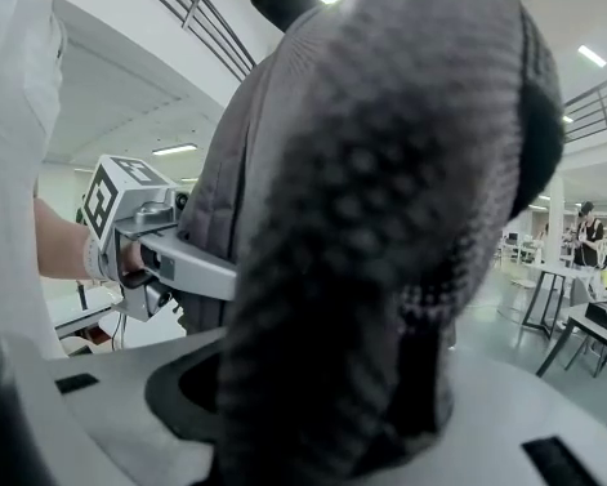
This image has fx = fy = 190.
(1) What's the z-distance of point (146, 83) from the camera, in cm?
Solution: approximately 126.5 cm
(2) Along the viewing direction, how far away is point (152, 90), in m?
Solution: approximately 1.410 m
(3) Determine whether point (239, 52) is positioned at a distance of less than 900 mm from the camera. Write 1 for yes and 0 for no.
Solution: 0
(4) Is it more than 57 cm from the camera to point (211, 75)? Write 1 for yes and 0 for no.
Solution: 1
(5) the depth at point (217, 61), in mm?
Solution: approximately 1404 mm
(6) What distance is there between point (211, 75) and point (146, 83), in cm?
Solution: approximately 72.7 cm
